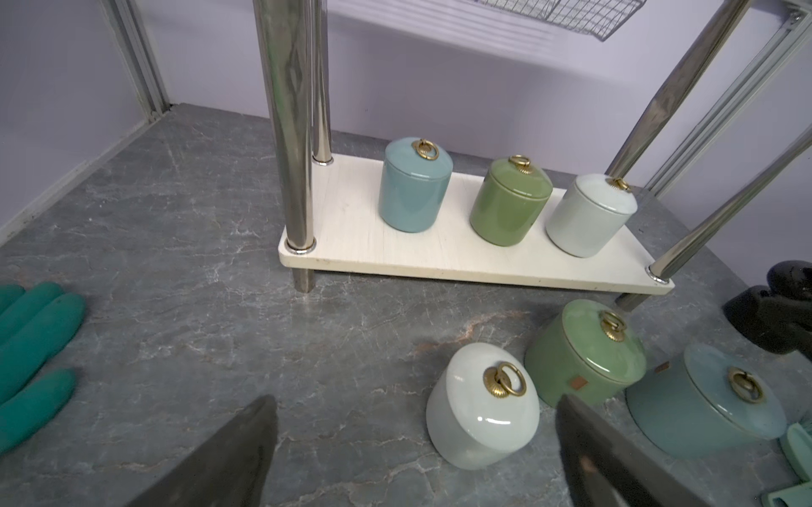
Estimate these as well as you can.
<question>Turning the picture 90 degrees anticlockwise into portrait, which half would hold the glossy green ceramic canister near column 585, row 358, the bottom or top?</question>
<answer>top</answer>
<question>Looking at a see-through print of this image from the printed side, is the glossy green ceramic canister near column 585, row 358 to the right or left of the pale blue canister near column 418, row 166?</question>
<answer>right</answer>
